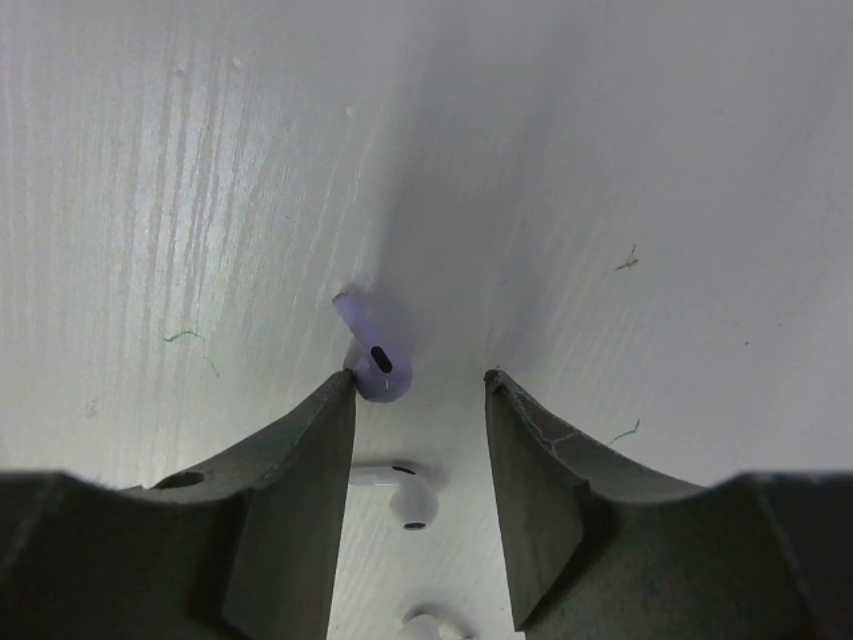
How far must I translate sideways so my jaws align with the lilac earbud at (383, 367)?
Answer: My estimate is 0.4 in to the left.
